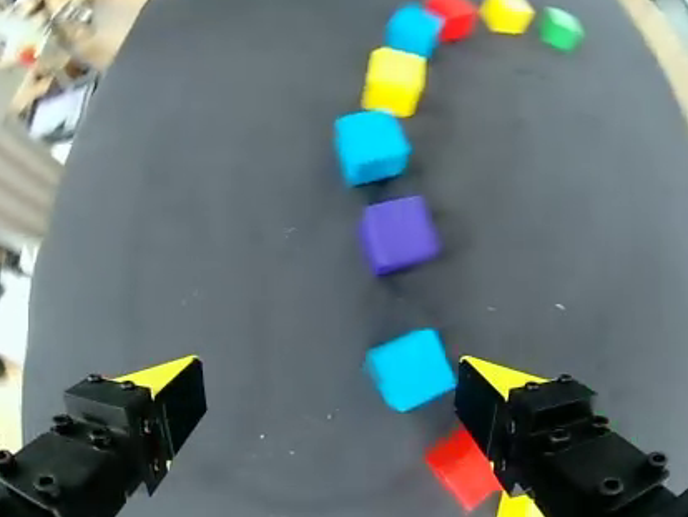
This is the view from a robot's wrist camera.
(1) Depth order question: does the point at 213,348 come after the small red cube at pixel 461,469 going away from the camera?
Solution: Yes.
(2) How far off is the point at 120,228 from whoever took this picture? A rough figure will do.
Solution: 18 centimeters.
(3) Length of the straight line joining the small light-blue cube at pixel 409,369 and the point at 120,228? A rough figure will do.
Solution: 18 centimeters.
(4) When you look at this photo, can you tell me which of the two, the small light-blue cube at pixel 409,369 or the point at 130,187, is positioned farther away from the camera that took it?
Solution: The point at 130,187.
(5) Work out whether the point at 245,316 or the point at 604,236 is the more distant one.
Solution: The point at 604,236.
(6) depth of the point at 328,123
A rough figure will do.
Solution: 21 centimeters.
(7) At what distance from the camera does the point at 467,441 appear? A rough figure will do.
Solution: 15 centimeters.
